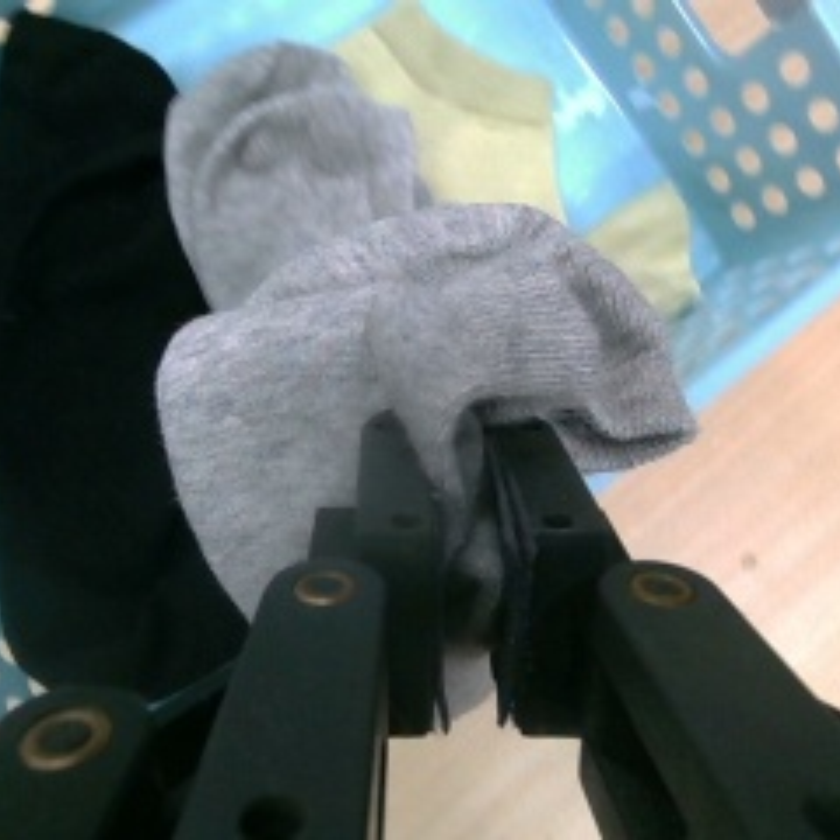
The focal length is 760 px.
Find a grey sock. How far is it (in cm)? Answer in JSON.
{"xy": [456, 320], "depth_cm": 10.3}
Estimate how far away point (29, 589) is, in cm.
22.0
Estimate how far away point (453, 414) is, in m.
0.10
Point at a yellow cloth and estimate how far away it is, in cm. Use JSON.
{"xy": [477, 106], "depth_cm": 25.9}
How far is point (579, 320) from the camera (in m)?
0.11
